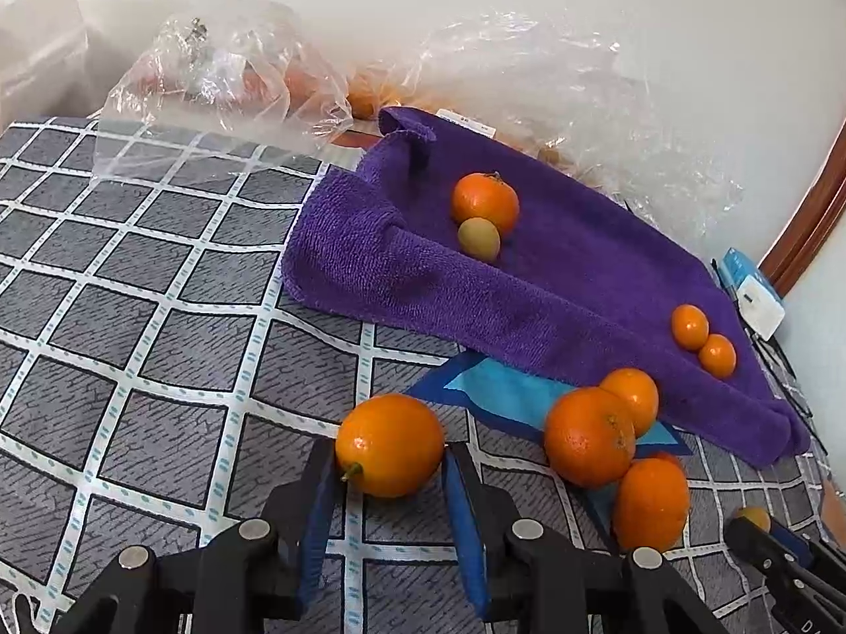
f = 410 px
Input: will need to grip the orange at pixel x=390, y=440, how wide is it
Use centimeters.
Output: 2.8 cm
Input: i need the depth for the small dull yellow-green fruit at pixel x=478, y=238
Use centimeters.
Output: 20.5 cm
